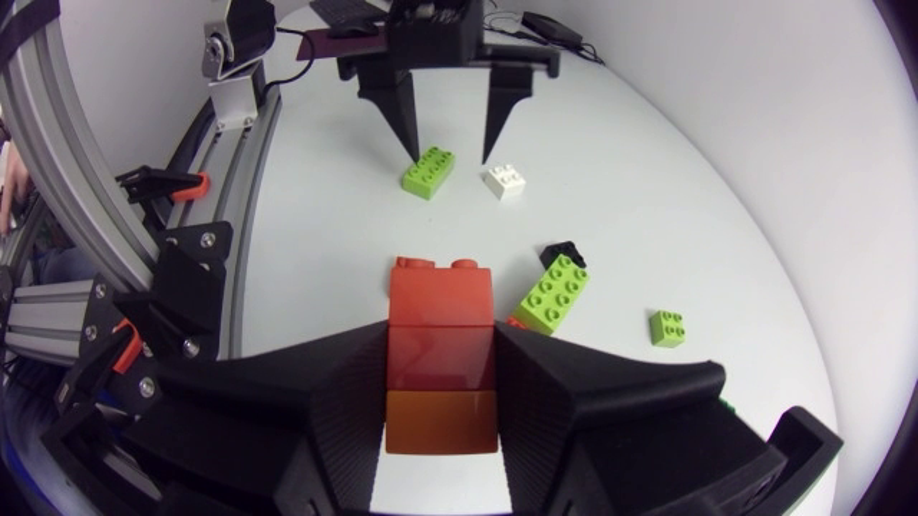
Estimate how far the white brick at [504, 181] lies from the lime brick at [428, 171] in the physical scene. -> Approximately 8.0 centimeters.
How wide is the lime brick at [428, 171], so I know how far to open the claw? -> Approximately 3.7 centimeters.
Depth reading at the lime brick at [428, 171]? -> Approximately 32.9 centimeters.
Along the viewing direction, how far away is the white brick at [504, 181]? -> Approximately 33.5 centimeters.
